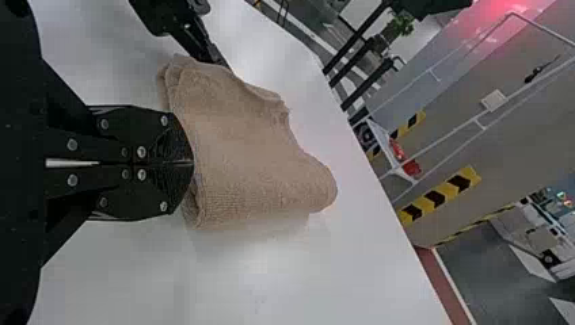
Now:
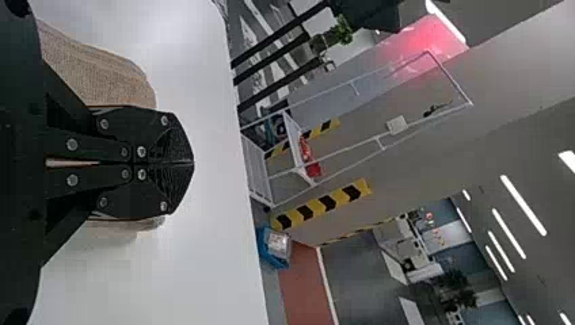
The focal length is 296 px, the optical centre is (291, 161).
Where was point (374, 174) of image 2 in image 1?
[481, 157]
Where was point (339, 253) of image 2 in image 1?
[462, 253]
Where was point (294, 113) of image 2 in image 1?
[377, 117]
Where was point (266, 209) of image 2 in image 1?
hidden
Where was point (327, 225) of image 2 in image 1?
[441, 222]
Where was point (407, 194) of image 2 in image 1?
[527, 172]
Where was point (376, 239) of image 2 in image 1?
[498, 231]
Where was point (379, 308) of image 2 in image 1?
[525, 310]
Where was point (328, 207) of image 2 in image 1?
[437, 203]
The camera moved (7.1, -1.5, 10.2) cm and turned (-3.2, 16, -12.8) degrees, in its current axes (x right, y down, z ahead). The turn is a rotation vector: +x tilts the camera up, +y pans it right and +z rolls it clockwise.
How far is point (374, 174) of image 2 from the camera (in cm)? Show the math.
Same point in image 1: (481, 157)
Lens distortion: small
Without the rotation = (481, 157) rotated by (3.2, -16, 12.8) degrees = (379, 171)
Shift in x = 379 - 374 = 5 px, too small to triangulate
Estimated depth ≈ 204.4 cm
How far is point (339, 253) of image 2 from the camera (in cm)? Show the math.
Same point in image 1: (462, 253)
Lens distortion: small
Without the rotation = (462, 253) rotated by (3.2, -16, 12.8) degrees = (344, 250)
Shift in x = 344 - 339 = 5 px, too small to triangulate
Estimated depth ≈ 364.9 cm
